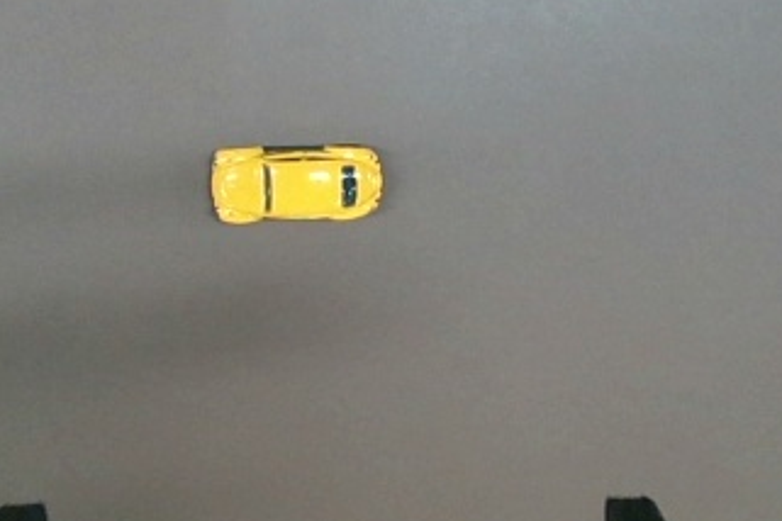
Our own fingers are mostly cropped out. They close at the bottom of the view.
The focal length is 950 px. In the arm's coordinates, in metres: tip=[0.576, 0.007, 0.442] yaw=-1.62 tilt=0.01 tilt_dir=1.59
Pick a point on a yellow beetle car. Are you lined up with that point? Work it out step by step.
Yellow beetle car: at (330, 181)
Going straight down, the gripper lands at: (377, 190)
Gap right in the image ~ -0.027 m
Gap up in the image ~ 0.008 m
Image right, in the arm's axes = (cos(yaw), sin(yaw)) = (cos(-1.62), sin(-1.62)) = (-0.049, -0.999)
Image up, in the arm's axes = (-sin(yaw), cos(yaw)) = (0.999, -0.049)
Move = gap right * image right + gap up * image up = -0.027 * (-0.049, -0.999) + 0.008 * (0.999, -0.049) = (0.009, 0.027) m
Target = tip + move = (0.576, 0.007) + (0.009, 0.027) = (0.585, 0.034) m
Distance to move = sqrt(0.009**2 + 0.027**2) = 0.028 m
Lined up (within 0.02 m)? 0.028 >= 0.02, so no
